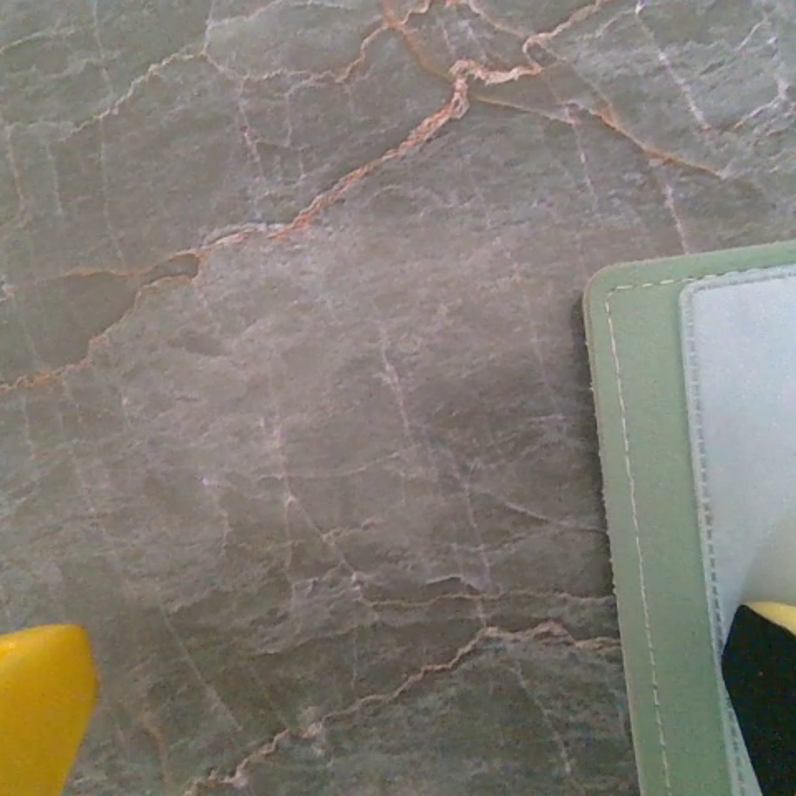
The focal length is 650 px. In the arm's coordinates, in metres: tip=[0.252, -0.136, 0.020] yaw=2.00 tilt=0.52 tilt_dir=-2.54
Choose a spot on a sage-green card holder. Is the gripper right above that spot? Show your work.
Sage-green card holder: pixel (765, 373)
Where the gripper would land: (414, 618)
Error right in the picture ≈ 0.052 m
Error up in the picture ≈ 0.037 m
Picture right, in the arm's axes = (cos(yaw), sin(yaw)) = (cos(2.00), sin(2.00)) = (-0.416, 0.909)
Picture up, in the arm's axes = (-sin(yaw), cos(yaw)) = (-0.909, -0.416)
Move = error right × picture right + error up × picture up = 0.052 × (-0.416, 0.909) + 0.037 × (-0.909, -0.416) = (-0.055, 0.032) m
Goal = tip + move = (0.252, -0.136) + (-0.055, 0.032) = (0.197, -0.104) m
Length of the move = √((-0.055)² + 0.032²) = 0.064 m
Lined up (within 0.02 m)? 0.064 ≥ 0.02, so no
